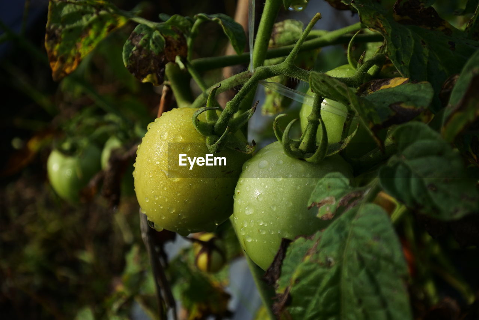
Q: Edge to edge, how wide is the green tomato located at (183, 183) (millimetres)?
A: 65 millimetres.
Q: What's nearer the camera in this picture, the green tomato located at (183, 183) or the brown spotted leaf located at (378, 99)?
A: The brown spotted leaf.
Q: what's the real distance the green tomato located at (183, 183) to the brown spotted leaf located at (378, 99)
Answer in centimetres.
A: 11.5 centimetres.
